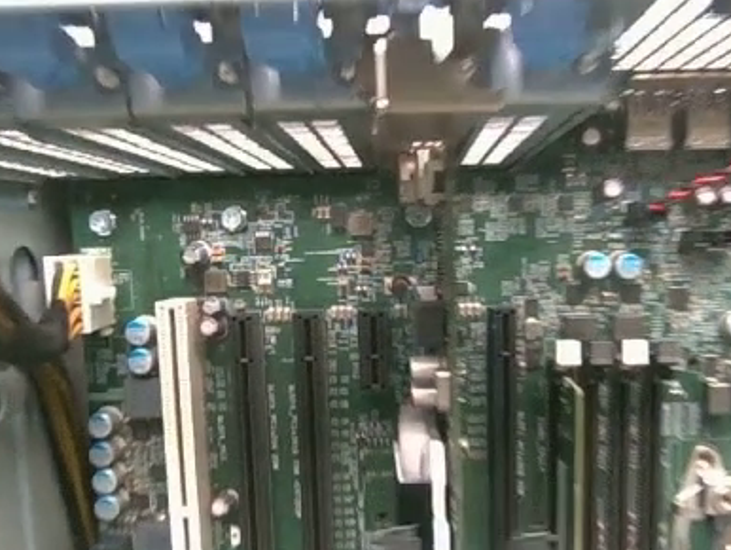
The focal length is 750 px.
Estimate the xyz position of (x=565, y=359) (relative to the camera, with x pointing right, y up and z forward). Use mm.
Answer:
(60, -25, 218)

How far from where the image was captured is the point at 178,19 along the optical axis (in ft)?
0.391

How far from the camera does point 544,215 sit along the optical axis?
236 millimetres

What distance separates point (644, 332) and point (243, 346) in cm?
12.8

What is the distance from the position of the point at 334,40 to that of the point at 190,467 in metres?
0.151

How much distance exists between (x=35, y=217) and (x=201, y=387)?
0.073 meters

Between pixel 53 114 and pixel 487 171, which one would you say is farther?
pixel 487 171

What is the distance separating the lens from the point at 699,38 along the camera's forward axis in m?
0.165

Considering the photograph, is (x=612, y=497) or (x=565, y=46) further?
(x=612, y=497)

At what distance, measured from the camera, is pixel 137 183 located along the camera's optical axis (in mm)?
244

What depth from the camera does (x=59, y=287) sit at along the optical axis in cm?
21.5

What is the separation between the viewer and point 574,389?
0.209 m

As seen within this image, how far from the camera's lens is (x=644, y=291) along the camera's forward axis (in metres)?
0.235

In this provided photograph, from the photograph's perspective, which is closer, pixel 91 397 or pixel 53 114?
pixel 53 114

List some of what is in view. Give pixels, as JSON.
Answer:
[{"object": "gpu", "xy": [430, 446]}]

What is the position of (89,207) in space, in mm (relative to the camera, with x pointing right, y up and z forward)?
(-87, 21, 245)

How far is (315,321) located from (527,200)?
0.253ft

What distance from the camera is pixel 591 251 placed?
0.759ft
